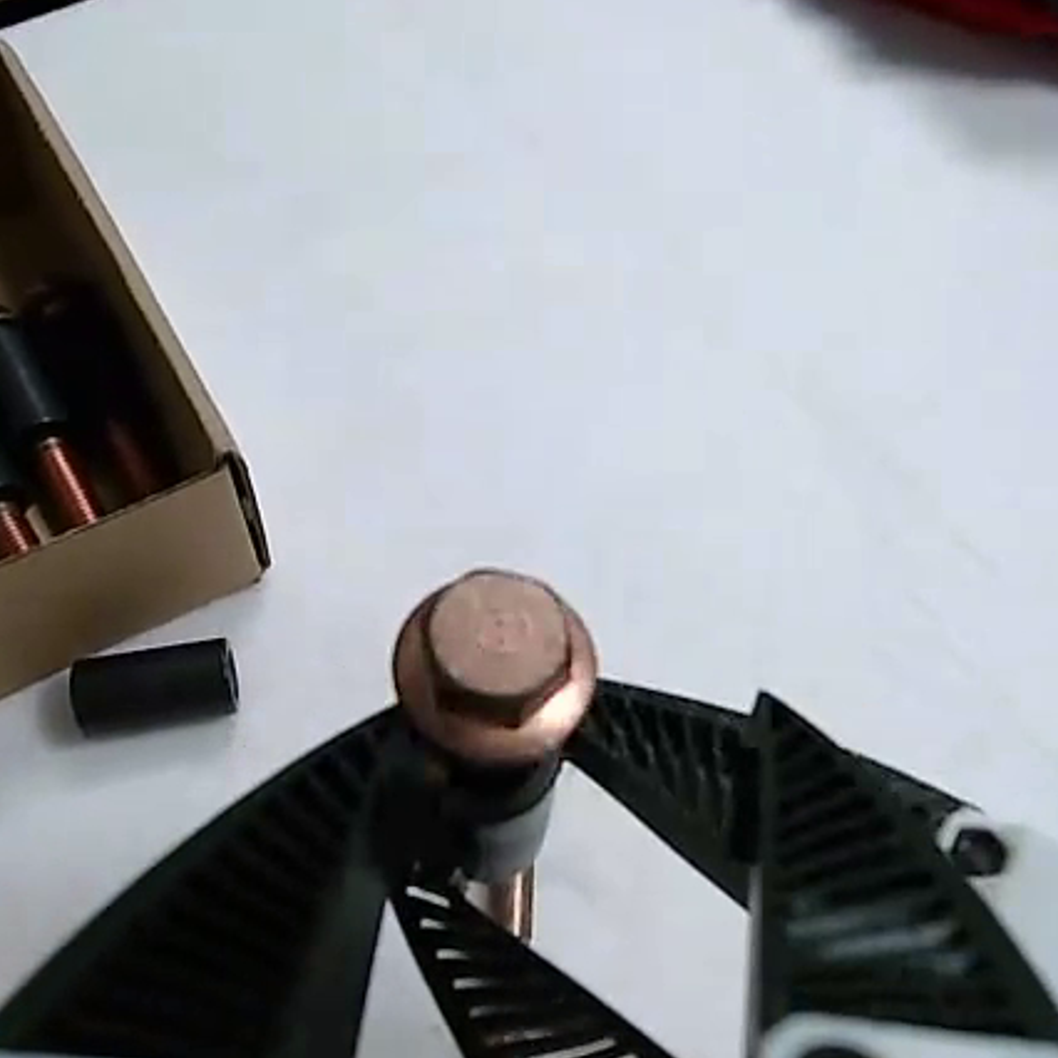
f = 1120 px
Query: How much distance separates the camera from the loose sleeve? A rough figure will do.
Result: 261 mm
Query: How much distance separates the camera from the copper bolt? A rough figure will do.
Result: 113 mm
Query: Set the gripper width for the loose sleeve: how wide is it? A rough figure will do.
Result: 19 mm
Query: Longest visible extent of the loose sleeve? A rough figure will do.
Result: 38 mm
